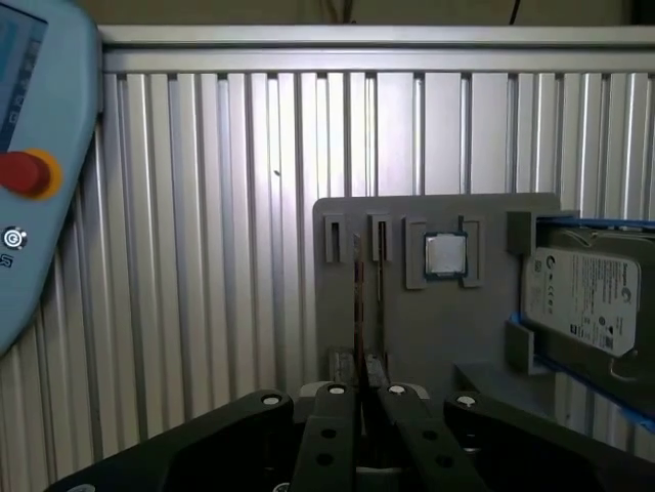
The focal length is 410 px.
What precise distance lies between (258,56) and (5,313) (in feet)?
0.90

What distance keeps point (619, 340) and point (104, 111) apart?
0.39 metres

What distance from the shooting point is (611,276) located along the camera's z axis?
23.3 cm

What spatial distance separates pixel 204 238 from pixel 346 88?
0.549 feet

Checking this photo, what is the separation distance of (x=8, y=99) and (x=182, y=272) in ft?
0.56

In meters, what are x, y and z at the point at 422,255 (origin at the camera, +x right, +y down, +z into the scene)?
(0.074, 0.004, 0.321)

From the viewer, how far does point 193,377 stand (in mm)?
342

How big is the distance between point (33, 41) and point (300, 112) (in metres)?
0.19

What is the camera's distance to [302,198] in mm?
331

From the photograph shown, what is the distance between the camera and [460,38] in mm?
319

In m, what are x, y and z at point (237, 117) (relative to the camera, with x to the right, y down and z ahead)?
(-0.072, -0.107, 0.323)

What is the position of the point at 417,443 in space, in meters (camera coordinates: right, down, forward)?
(0.018, 0.040, 0.083)

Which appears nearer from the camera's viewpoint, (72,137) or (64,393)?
(72,137)

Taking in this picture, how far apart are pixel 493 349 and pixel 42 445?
0.39m

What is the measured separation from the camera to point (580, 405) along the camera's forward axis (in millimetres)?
359

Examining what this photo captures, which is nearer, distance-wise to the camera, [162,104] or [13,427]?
[162,104]

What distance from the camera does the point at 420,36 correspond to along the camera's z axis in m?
0.32

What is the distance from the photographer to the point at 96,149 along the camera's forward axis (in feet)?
1.05

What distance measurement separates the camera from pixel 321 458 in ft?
0.27

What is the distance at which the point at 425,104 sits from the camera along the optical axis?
1.075ft

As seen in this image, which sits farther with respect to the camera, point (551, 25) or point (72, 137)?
point (551, 25)
